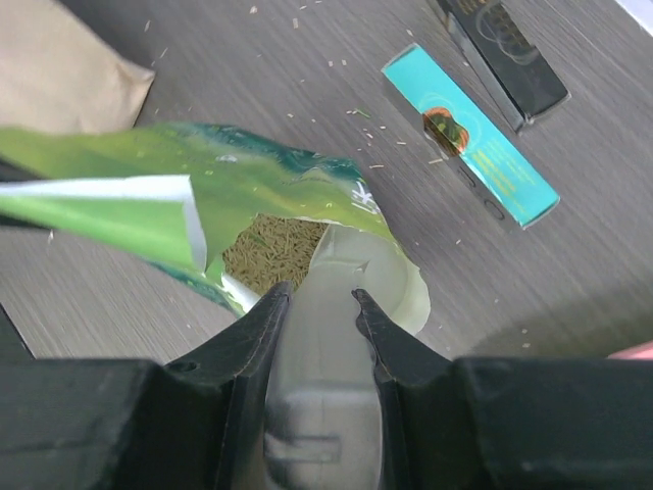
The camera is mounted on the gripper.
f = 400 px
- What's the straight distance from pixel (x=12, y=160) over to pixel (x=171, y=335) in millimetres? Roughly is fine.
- 316 mm
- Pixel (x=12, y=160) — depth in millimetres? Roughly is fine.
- 142 mm
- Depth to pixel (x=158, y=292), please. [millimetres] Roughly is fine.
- 431 mm
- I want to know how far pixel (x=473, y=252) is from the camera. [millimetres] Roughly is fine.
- 383 mm
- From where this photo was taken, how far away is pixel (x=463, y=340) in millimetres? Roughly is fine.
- 379 mm
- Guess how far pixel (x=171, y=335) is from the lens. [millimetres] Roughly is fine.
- 426 mm
